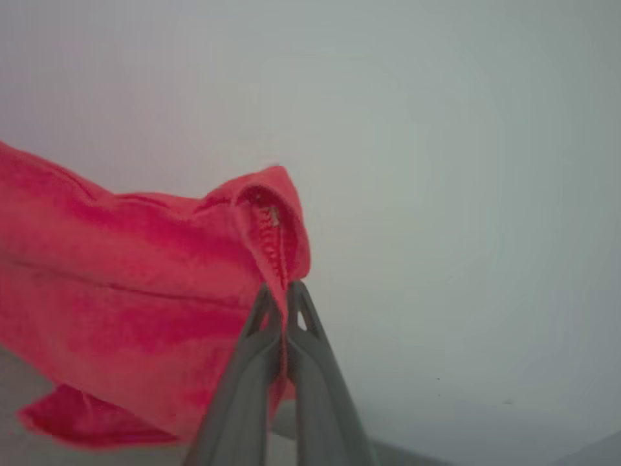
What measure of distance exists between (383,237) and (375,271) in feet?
0.089

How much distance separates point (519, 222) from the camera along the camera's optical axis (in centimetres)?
18.7

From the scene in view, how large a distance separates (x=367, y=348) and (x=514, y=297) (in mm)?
109

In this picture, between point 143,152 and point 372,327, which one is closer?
point 143,152

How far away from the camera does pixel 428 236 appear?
0.198 meters

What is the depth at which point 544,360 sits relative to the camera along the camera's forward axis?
0.247 m

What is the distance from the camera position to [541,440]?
0.309 m

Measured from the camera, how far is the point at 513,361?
250 millimetres

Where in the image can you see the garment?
(111, 285)

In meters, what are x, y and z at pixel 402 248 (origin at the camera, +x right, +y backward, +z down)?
(0.056, -0.205, 0.010)

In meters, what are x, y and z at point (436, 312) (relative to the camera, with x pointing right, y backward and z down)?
(0.087, -0.231, 0.055)

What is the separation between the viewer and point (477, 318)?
23.0cm

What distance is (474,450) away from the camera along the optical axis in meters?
0.332

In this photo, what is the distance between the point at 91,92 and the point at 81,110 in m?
0.014

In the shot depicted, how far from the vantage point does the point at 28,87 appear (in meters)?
0.168

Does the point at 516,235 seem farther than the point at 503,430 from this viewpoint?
No

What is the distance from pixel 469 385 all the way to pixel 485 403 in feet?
0.101
